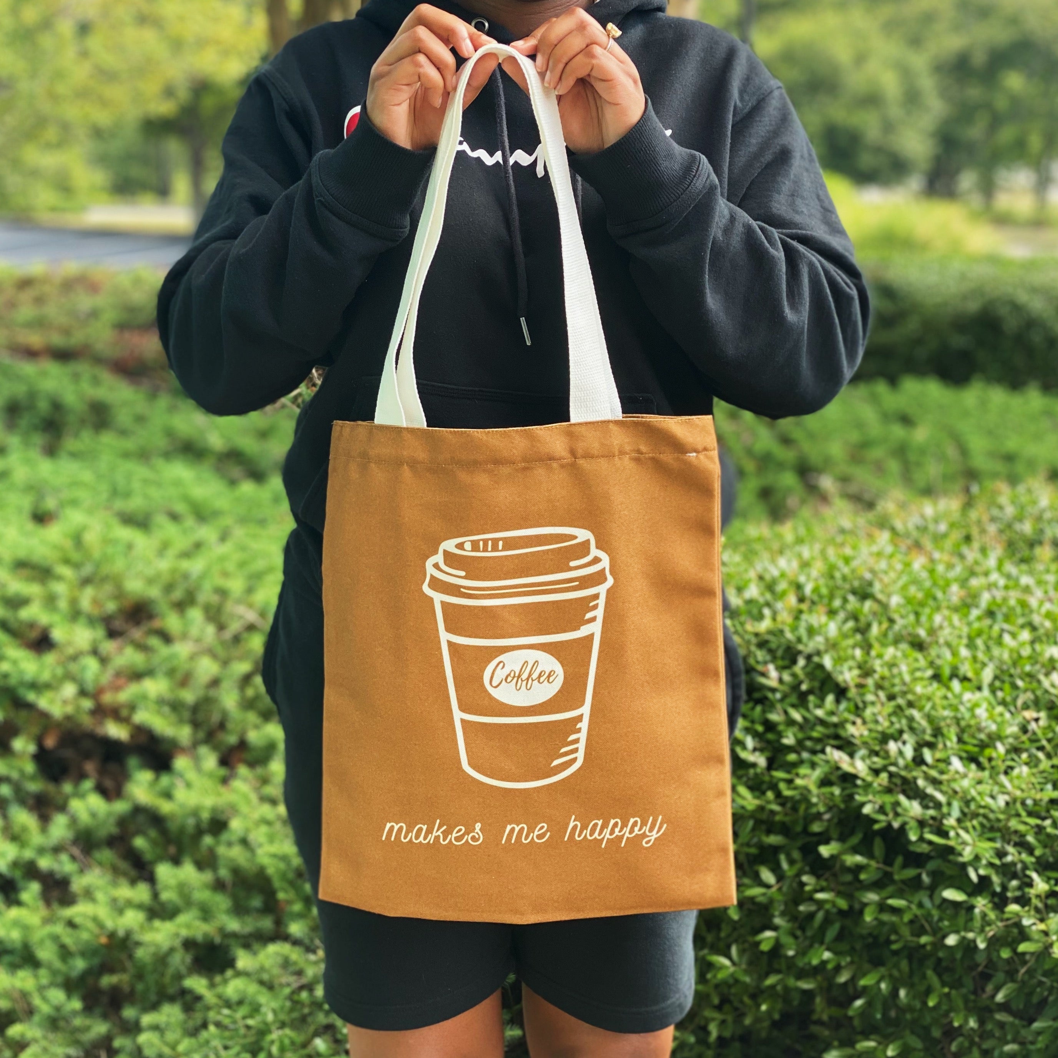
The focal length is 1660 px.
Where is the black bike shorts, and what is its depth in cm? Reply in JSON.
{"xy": [432, 949], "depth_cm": 136.8}
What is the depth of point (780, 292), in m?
1.318
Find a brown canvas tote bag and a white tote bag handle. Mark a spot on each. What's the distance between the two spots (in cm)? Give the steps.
Brown canvas tote bag: pixel (523, 641), depth ≈ 125.1 cm
White tote bag handle: pixel (575, 266), depth ≈ 125.5 cm
Gap across the image ≈ 28.6 cm
Depth gap = 125.5 − 125.1 = 0.4 cm
Distance = √(gap across the image² + depth gap²) = √(28.6² + 0.4²) = 28.6 cm
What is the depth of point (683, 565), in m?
1.269
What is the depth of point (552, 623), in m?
1.248
